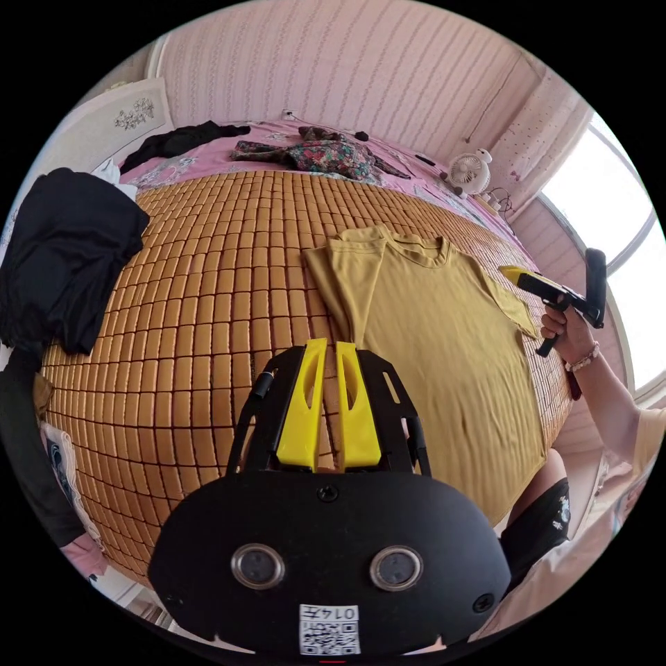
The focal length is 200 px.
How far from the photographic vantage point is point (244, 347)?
0.701 feet

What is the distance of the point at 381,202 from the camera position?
43.9 centimetres

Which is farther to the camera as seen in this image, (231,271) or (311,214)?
(311,214)

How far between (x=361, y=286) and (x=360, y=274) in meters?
0.024

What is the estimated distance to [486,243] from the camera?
563 mm

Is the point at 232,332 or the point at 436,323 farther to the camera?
the point at 436,323

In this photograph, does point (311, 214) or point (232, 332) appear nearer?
point (232, 332)

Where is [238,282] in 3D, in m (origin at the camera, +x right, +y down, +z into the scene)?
(-0.134, -0.080, 0.243)

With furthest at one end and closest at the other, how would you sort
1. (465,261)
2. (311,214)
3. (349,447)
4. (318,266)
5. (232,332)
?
(465,261) → (311,214) → (318,266) → (232,332) → (349,447)

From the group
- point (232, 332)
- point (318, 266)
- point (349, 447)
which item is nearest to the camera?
point (349, 447)

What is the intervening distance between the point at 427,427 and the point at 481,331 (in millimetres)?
250

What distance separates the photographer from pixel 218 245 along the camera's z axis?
0.259 meters

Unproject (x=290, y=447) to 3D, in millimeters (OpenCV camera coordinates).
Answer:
(-17, 38, 63)

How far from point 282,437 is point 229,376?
0.164m

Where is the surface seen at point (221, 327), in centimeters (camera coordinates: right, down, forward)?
(-14.0, -1.6, 21.5)

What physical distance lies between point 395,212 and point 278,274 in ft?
1.234

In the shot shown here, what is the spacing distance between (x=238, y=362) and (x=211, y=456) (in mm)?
108

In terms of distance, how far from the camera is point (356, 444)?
0.065 m

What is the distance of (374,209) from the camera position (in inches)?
16.45

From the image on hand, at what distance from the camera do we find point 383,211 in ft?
1.387

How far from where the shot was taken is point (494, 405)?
10.90 inches

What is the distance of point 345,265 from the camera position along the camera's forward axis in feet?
0.938
